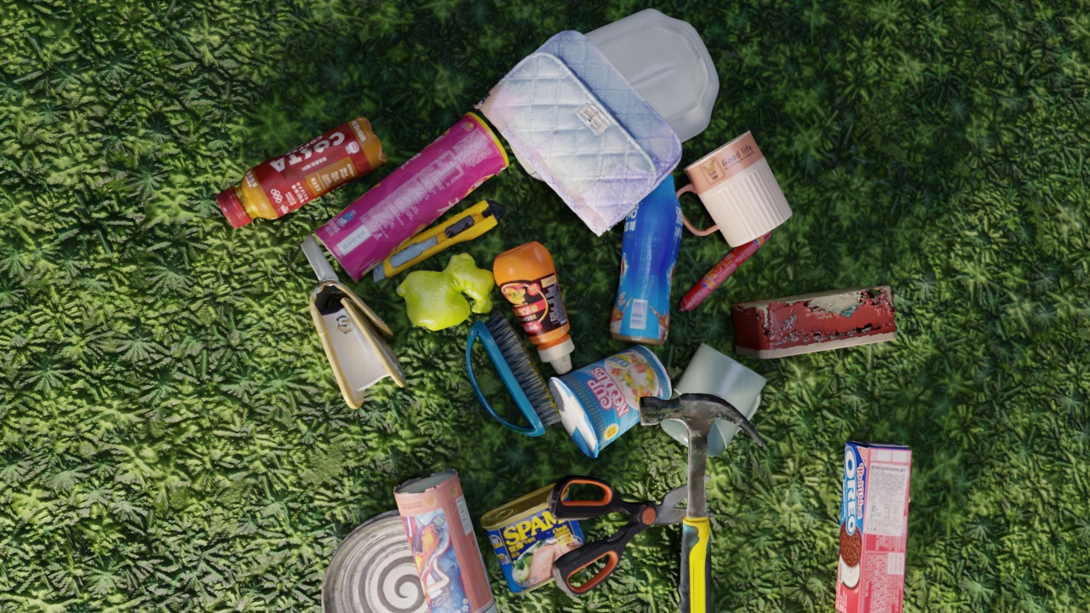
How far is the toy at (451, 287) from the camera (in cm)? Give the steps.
Opposite edges: (406, 309), (493, 275)
Physical size: about 10.2 cm
Size in pixels = sqrt((493 - 406)^2 + (309 - 275)^2) = 93 px
Focal length: about 780 px
Distance from the camera = focal length * physical size / size in pixels = 780 * 10.2 / 93 = 85.5 cm
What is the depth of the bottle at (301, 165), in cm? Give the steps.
Opposite edges: (222, 214), (378, 137)
Physical size: about 18.3 cm
Size in pixels = sqrt((378 - 222)^2 + (214 - 137)^2) = 174 px
Distance from the camera = focal length * physical size / size in pixels = 780 * 18.3 / 174 = 82.0 cm
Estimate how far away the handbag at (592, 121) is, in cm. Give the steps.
Opposite edges: (516, 64), (644, 198)
Physical size: about 19.4 cm
Size in pixels = sqrt((644 - 516)^2 + (198 - 64)^2) = 185 px
Distance from the camera = focal length * physical size / size in pixels = 780 * 19.4 / 185 = 81.8 cm
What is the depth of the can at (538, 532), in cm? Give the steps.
Opposite edges: (497, 558), (578, 521)
Physical size: about 9.7 cm
Size in pixels = sqrt((578 - 497)^2 + (558 - 521)^2) = 89 px
Distance from the camera = focal length * physical size / size in pixels = 780 * 9.7 / 89 = 85.0 cm
